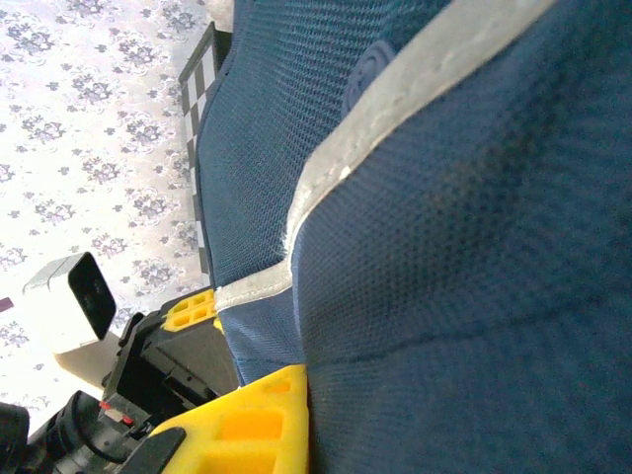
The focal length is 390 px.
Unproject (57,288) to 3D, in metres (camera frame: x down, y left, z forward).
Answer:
(0.025, 0.127, 0.186)

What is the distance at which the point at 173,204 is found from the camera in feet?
2.110

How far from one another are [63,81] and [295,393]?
2.076 feet

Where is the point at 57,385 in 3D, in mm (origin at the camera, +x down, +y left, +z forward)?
(229, 401, 587)

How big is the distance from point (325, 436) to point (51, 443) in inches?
9.60

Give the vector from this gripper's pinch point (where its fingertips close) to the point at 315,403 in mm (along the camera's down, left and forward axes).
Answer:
(-3, 1, -19)

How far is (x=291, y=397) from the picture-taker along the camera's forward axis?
74 mm

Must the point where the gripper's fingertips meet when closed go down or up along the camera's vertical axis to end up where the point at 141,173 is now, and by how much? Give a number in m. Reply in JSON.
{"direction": "up", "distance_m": 0.136}

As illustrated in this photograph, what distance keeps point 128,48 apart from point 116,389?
552 millimetres

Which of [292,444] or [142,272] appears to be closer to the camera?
[292,444]

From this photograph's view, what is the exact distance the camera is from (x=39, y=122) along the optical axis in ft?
1.738

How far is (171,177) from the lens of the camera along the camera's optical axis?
24.95 inches

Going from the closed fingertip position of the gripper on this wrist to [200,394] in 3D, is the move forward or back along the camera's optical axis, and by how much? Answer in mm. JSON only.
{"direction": "forward", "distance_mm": 117}

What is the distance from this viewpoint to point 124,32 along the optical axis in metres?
0.566

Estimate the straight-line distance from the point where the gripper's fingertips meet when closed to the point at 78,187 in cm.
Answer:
60.3

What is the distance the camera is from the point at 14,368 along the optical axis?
55.5 cm

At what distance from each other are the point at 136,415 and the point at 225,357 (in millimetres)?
53

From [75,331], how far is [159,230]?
1.558 feet

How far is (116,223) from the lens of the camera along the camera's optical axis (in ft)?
1.975

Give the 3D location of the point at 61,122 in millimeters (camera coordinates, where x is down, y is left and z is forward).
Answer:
(-162, 365, 544)

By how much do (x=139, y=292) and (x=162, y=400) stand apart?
0.480 m

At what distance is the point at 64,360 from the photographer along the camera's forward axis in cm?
18.8

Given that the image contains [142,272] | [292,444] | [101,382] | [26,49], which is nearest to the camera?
[292,444]

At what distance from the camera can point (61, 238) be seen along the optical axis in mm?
567

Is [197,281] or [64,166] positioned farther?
[197,281]

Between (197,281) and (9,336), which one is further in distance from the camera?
(197,281)

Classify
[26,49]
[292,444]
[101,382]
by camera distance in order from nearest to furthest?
[292,444] < [101,382] < [26,49]
